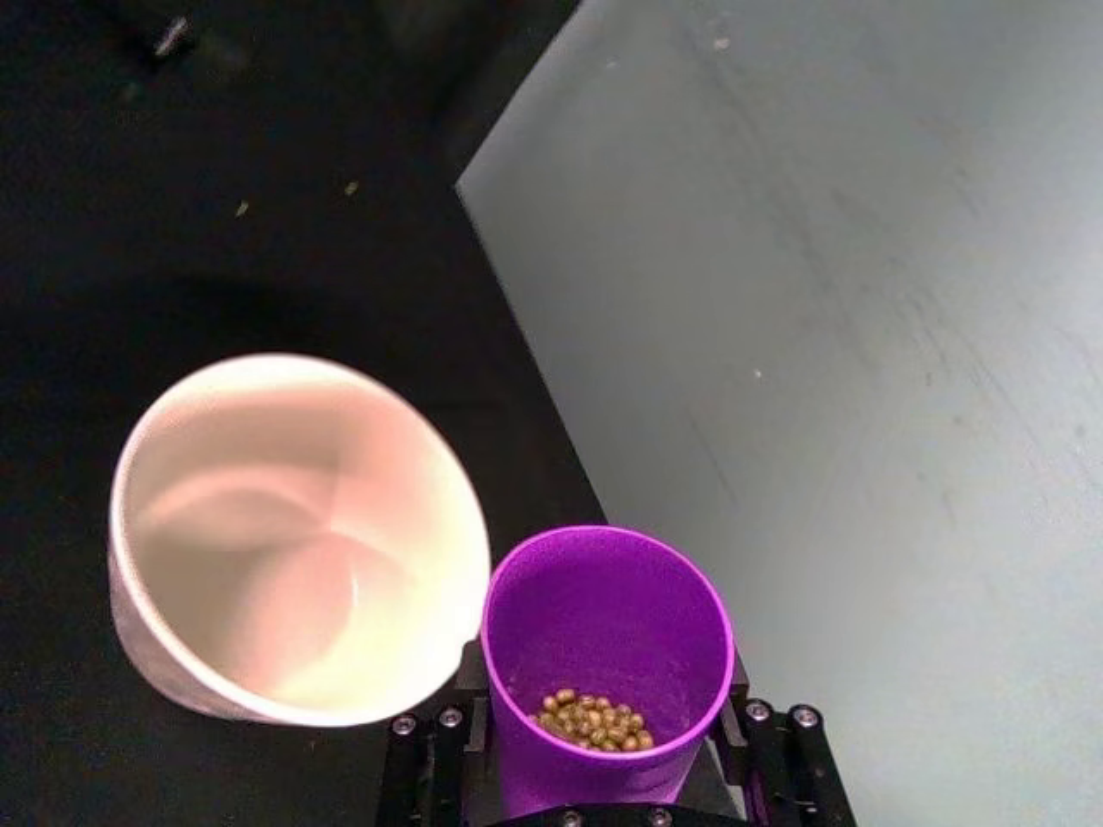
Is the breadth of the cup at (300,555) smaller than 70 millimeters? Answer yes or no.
No.
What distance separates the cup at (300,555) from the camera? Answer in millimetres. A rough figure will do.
289
